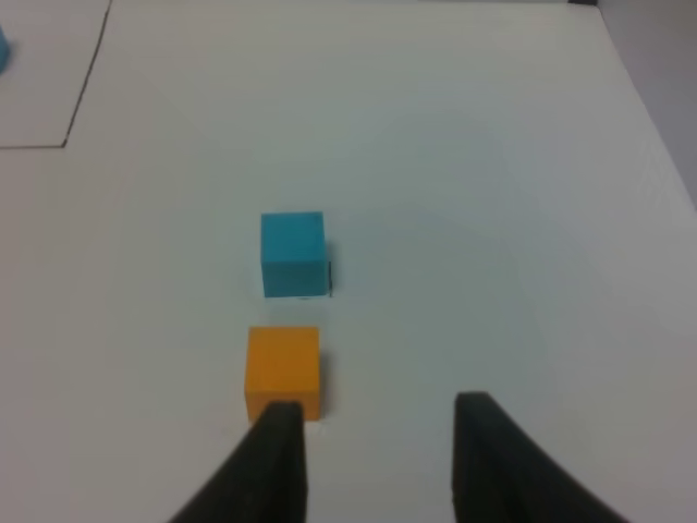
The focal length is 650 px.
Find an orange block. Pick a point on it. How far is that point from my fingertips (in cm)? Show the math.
Where the fingertips would meet: at (371, 434), depth ~ 12.0 cm
Orange block: at (281, 353), depth ~ 36.0 cm
Forward = object depth - fingertip depth = 36.0 - 12.0 = 24.0 cm
Right of the fingertips ~ -4.0 cm
Down from the fingertips ~ 1.8 cm
Straight-line distance = sqrt(forward**2 + right**2 + down**2) = sqrt(24.0**2 + (-4.0)**2 + 1.8**2) = 24.4 cm
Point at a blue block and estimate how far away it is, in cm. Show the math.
Location: (294, 250)
Edges: (293, 212), (295, 295)
Span in pixels = sqrt((295 - 293)**2 + (295 - 212)**2) = 83 px
Physical span ~ 5.3 cm
Distance from the camera = focal length * physical span / span in pixels = 650 * 5.3 / 83 = 41.5 cm
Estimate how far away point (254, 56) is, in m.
0.61
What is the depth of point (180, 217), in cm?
47.2
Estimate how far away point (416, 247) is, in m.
0.46
